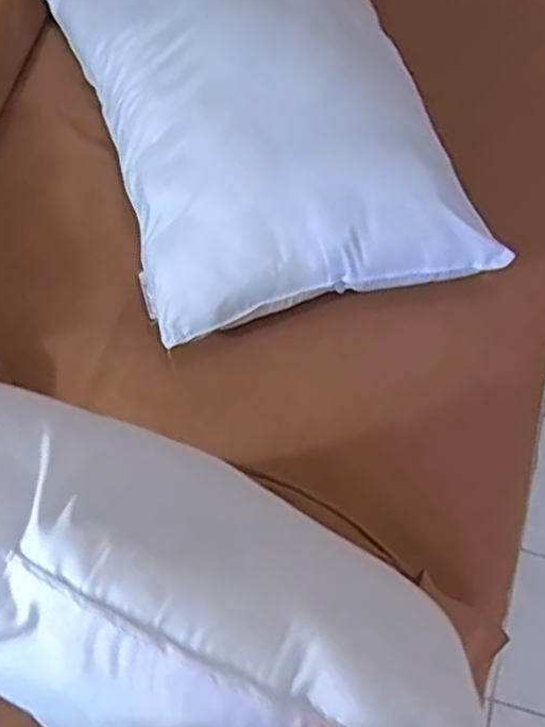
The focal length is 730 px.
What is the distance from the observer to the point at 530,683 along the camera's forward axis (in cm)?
140.6

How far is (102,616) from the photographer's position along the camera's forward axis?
32.7 centimetres

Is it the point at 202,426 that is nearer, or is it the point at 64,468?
the point at 64,468

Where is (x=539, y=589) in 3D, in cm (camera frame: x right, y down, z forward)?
(53.7, 45.7, 146.0)

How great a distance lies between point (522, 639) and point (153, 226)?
108.7 centimetres

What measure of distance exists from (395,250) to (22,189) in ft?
1.728

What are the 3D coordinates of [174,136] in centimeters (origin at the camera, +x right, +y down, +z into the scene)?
(-12.5, -28.4, 94.8)

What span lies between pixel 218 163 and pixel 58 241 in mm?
260

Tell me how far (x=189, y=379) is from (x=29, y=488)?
56.7 centimetres

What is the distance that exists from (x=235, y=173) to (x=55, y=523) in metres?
0.634

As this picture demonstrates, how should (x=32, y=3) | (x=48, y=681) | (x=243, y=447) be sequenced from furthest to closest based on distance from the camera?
(x=32, y=3), (x=243, y=447), (x=48, y=681)

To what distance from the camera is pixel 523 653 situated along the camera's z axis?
1427 millimetres

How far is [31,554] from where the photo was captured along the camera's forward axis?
34.8 centimetres

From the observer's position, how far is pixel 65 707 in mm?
351

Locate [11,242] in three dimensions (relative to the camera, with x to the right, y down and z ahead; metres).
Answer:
(-0.364, -0.166, 1.012)

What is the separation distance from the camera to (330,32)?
909mm

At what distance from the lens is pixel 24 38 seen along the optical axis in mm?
1131

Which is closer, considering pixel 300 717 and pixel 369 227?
pixel 300 717

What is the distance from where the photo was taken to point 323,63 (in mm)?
900

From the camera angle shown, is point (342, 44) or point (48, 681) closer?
point (48, 681)

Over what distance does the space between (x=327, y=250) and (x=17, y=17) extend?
2.068ft

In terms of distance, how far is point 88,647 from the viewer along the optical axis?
12.96 inches

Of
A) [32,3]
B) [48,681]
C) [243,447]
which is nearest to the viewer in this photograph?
[48,681]
